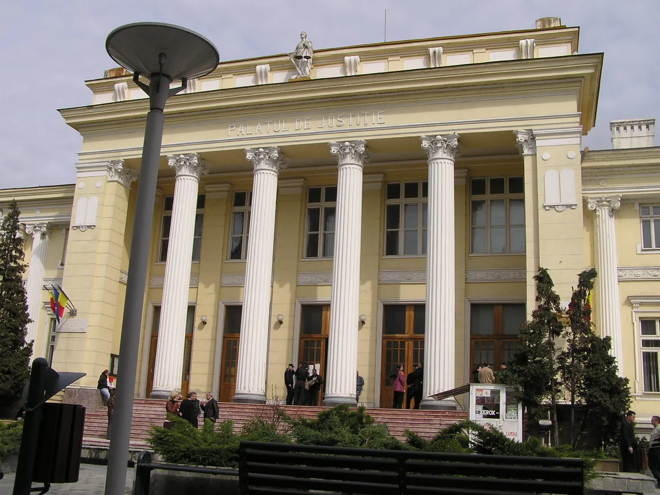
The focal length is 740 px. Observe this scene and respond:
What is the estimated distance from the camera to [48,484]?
5.05 m

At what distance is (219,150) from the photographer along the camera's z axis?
2506 centimetres

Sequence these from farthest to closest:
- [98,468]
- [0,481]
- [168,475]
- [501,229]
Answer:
[501,229] > [98,468] > [0,481] > [168,475]

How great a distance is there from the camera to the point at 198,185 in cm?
2783

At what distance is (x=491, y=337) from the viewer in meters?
24.0

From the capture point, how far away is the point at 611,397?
17375 mm

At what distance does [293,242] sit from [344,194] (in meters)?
4.60

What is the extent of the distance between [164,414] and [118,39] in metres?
16.1

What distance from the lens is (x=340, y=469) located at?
271 inches

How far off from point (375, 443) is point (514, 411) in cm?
787

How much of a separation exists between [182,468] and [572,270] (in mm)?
15674

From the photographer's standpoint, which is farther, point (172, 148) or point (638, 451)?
point (172, 148)

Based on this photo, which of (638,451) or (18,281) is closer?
(638,451)

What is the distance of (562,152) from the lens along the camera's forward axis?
69.9ft

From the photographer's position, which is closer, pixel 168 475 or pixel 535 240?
pixel 168 475

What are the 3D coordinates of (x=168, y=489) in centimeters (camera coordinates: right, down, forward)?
(-174, 262, 799)

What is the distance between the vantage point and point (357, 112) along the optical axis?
77.7 ft

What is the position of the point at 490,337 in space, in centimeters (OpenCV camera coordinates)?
(523, 295, 2405)

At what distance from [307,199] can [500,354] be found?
8983 millimetres

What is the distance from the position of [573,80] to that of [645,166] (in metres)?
4.95

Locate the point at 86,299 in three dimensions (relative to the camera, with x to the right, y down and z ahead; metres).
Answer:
(-8.41, 1.81, 25.48)

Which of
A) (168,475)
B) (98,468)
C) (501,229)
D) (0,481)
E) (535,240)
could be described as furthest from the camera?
(501,229)

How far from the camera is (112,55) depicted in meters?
7.45
